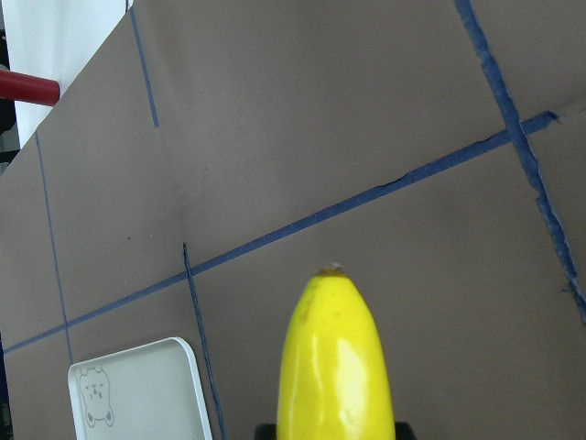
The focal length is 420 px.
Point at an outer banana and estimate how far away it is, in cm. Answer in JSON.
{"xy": [334, 394], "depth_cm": 13.8}
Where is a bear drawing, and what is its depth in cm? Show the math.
Position in the image: (94, 382)
Edges: (92, 368), (99, 420)
Apparent span = √((99 - 92)² + (420 - 368)²) = 52 px
True span ≈ 8.5 cm
Depth = focal length · true span / apparent span = 420 · 8.5 / 52 = 68.7 cm
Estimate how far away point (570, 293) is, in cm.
27.5
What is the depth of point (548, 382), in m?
0.284
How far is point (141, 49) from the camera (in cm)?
60.2
